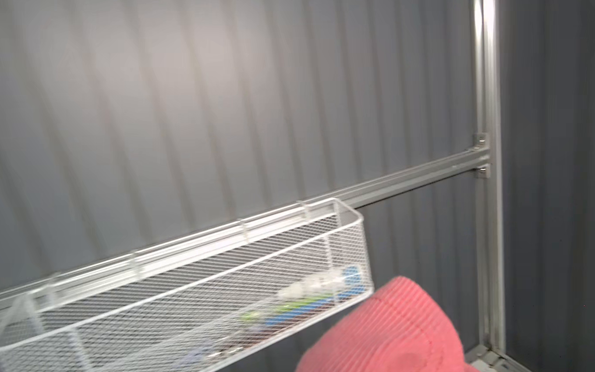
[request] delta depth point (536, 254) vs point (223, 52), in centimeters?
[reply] about 15 cm
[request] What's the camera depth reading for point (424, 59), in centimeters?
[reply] about 53 cm
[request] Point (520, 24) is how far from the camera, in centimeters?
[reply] about 51 cm
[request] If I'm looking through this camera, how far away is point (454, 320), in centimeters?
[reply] about 66 cm
